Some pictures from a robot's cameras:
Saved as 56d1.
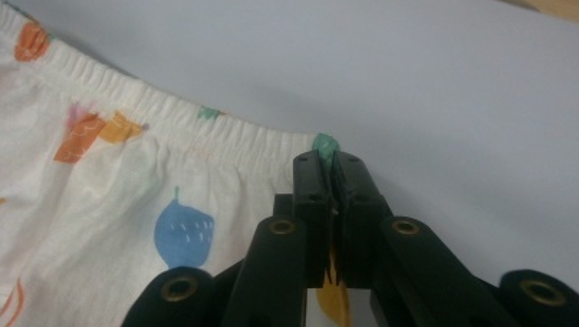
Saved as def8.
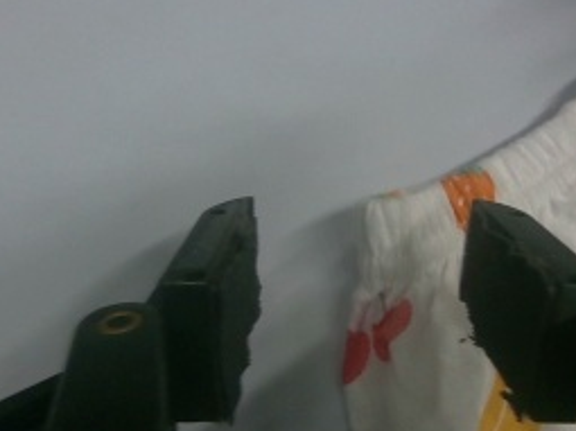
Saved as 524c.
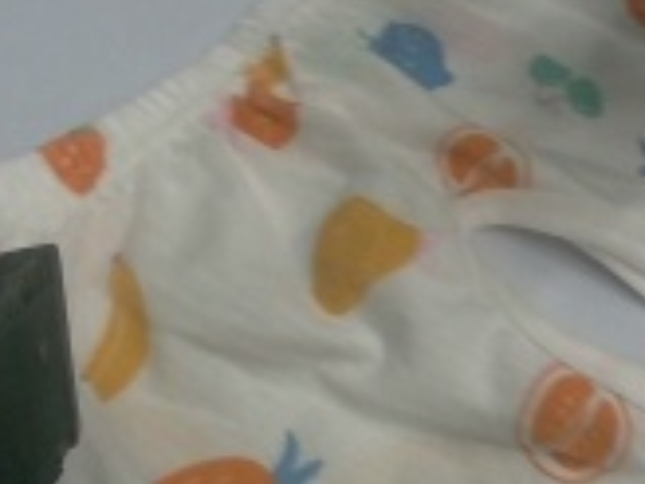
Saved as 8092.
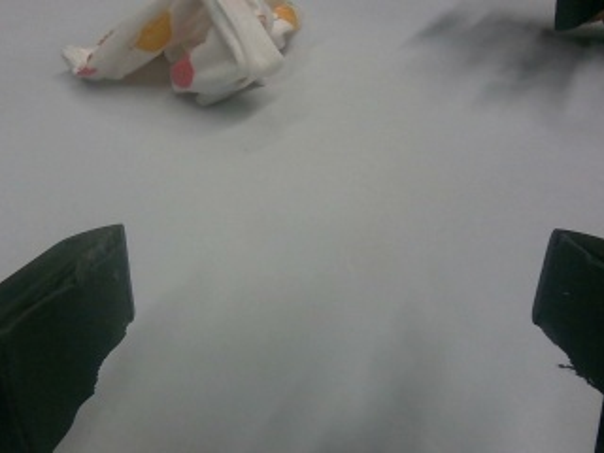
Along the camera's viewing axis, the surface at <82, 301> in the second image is 4.5 in out.
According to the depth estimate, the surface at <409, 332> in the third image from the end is 3.7 in from the camera.
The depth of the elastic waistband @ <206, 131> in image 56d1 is 5.0 in.
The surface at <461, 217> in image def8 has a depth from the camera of 4.3 in.
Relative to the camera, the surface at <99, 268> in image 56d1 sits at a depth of 4.0 in.
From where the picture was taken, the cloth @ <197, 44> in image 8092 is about 9.1 in away.
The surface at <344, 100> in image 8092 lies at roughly 10.6 in from the camera.
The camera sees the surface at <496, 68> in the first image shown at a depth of 6.2 in.
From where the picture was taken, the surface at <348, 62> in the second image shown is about 6.2 in away.
